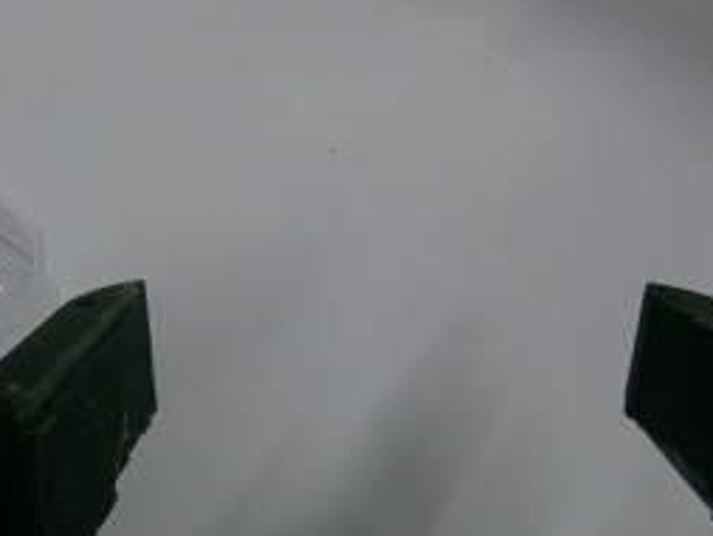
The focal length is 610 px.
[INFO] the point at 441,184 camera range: 0.215 meters
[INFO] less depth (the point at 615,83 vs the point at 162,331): the point at 162,331
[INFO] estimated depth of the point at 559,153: 0.241 meters
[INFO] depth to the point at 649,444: 0.172 meters
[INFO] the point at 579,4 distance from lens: 0.318 meters
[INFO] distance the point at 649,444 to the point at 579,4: 0.238 meters
